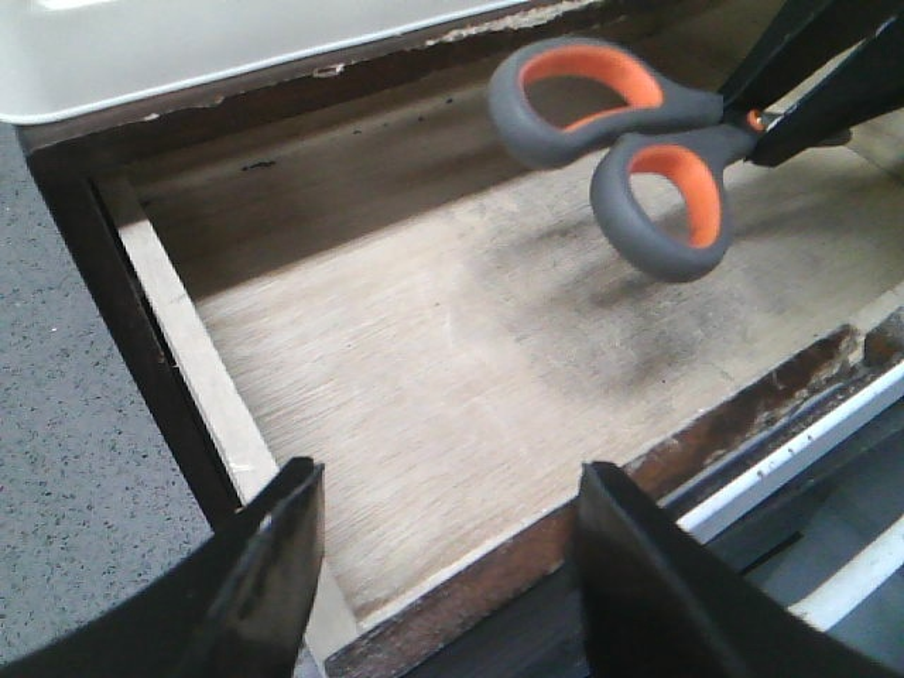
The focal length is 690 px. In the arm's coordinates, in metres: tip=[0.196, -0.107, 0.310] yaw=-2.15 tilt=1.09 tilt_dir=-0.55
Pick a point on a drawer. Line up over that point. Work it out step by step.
Drawer: pixel (397, 307)
Where the gripper would land: (451, 553)
Offset right in the image ~ -0.022 m
Offset up in the image ~ 0.124 m
Image right, in the arm's axes = (cos(yaw), sin(yaw)) = (cos(-2.15), sin(-2.15)) = (-0.547, -0.837)
Image up, in the arm's axes = (-sin(yaw), cos(yaw)) = (0.837, -0.547)
Move = offset right * image right + offset up * image up = -0.022 * (-0.547, -0.837) + 0.124 * (0.837, -0.547) = (0.116, -0.049) m
Goal = tip + move = (0.196, -0.107) + (0.116, -0.049) = (0.312, -0.156) m
Distance to move = sqrt(0.116**2 + (-0.049)**2) = 0.126 m
Lined up before moving (within 0.02 m)? 0.126 >= 0.02, so no
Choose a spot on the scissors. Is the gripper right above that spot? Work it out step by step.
Scissors: pixel (680, 133)
Where the gripper would land: (451, 553)
Offset right in the image ~ 0.068 m
Offset up in the image ~ 0.132 m
Image right, in the arm's axes = (cos(yaw), sin(yaw)) = (cos(-2.15), sin(-2.15)) = (-0.547, -0.837)
Image up, in the arm's axes = (-sin(yaw), cos(yaw)) = (0.837, -0.547)
Move = offset right * image right + offset up * image up = 0.068 * (-0.547, -0.837) + 0.132 * (0.837, -0.547) = (0.073, -0.129) m
Goal = tip + move = (0.196, -0.107) + (0.073, -0.129) = (0.269, -0.236) m
Distance to move = sqrt(0.073**2 + (-0.129)**2) = 0.148 m
Lined up (within 0.02 m)? 0.148 >= 0.02, so no
